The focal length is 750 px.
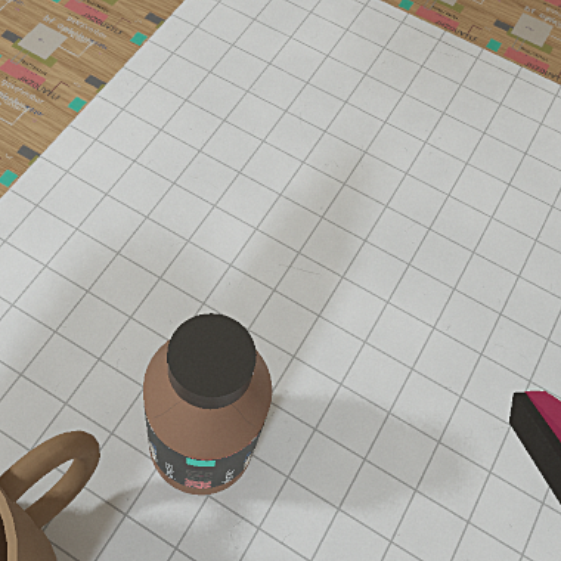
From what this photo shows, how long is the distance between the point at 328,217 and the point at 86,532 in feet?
0.666

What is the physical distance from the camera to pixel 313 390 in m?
0.369

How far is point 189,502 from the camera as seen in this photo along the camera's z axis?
0.338 m

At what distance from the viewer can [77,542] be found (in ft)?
1.063

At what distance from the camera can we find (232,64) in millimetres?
458

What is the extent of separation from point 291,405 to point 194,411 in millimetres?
112

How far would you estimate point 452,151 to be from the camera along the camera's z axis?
447 mm

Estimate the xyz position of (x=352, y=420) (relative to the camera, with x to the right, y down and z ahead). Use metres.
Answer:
(0.034, 0.067, 0.365)

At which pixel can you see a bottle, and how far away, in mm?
[205,403], 251 mm

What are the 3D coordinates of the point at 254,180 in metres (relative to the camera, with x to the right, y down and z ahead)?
(-0.015, -0.056, 0.421)

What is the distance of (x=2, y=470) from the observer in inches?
13.12

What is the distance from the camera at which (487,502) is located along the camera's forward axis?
1.167ft

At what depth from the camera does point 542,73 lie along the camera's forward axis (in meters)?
1.577
